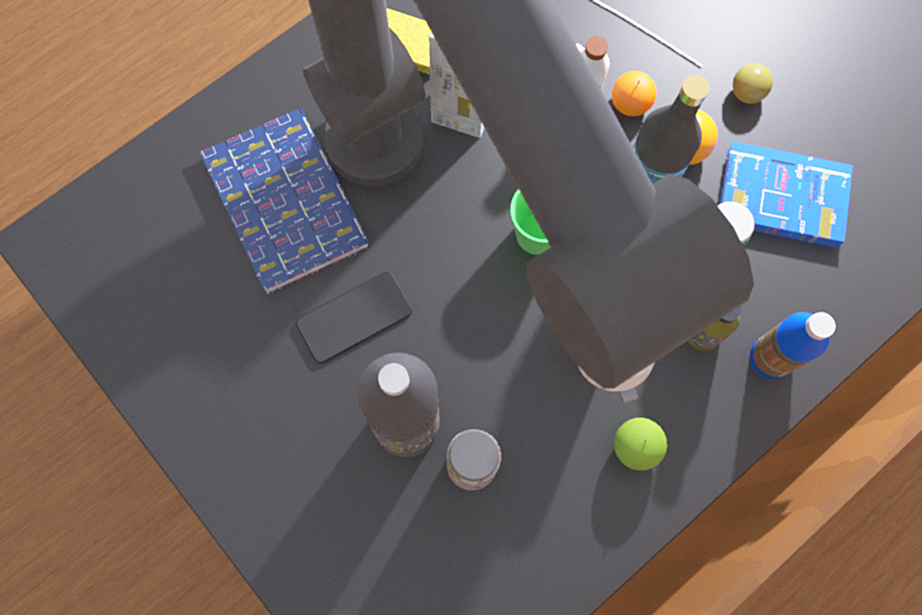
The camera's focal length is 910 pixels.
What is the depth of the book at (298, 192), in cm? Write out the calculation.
Real size ~ 15.9 cm
Edges: (232, 223), (335, 175)
Size in the image = sqrt((335 - 232)**2 + (223 - 175)**2) = 114 px
Depth = focal length * real size / size in the image = 910 * 15.9 / 114 = 126.9 cm
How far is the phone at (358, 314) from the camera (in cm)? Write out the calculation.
Real size ~ 14.9 cm
Edges: (305, 343), (401, 291)
Size in the image = sqrt((401 - 305)**2 + (343 - 291)**2) = 109 px
Depth = focal length * real size / size in the image = 910 * 14.9 / 109 = 124.4 cm
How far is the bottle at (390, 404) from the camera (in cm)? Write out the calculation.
Real size ~ 8.3 cm
Edges: (361, 406), (437, 402)
Size in the image = sqrt((437 - 361)**2 + (406 - 402)**2) = 76 px
Depth = focal length * real size / size in the image = 910 * 8.3 / 76 = 99.4 cm
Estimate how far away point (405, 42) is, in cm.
134.5
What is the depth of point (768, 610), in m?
1.83
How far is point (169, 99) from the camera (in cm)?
211.8
